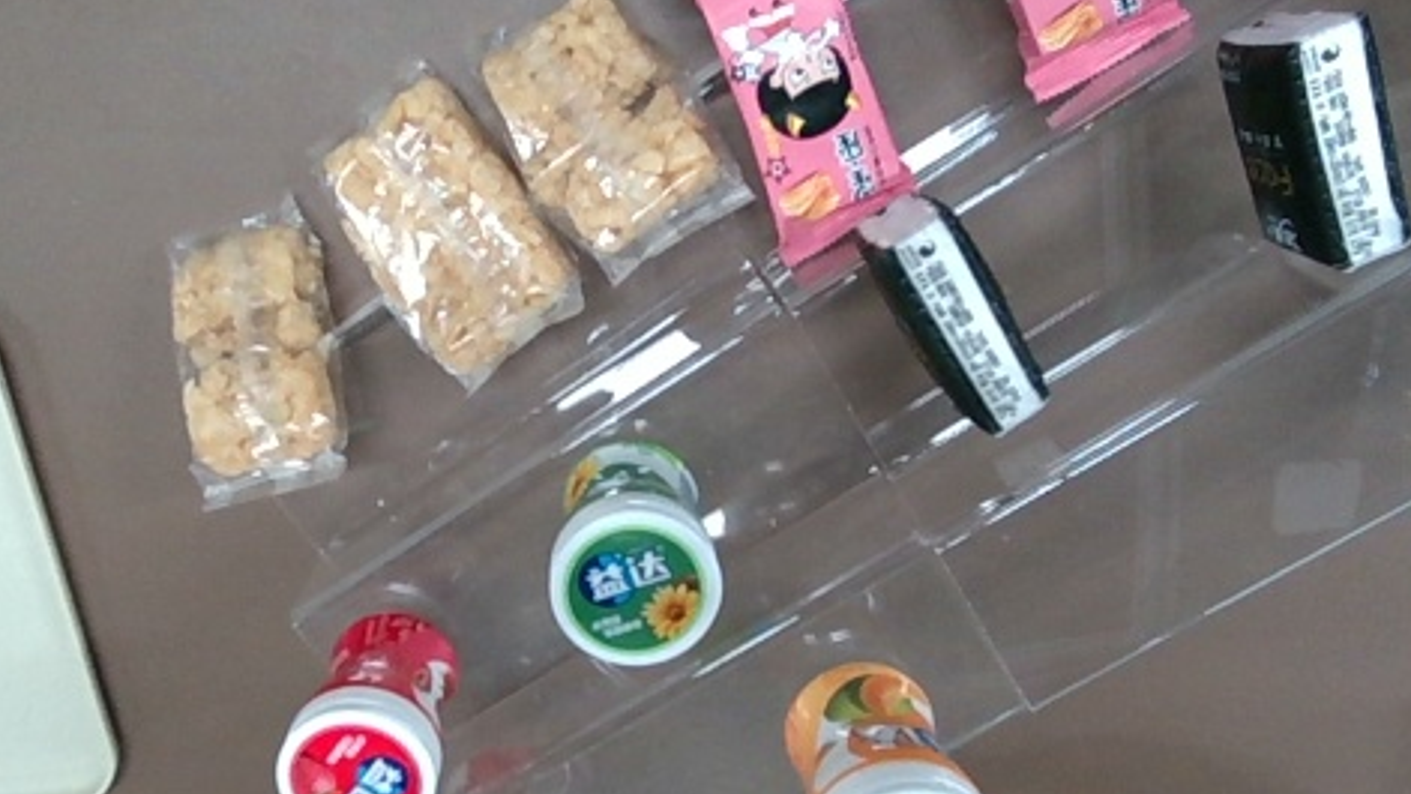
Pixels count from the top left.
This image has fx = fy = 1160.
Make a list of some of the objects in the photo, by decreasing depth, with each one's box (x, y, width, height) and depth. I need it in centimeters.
- black snack box: [857, 195, 192, 239]; 35.9 cm
- black snack box: [1216, 12, 195, 258]; 34.2 cm

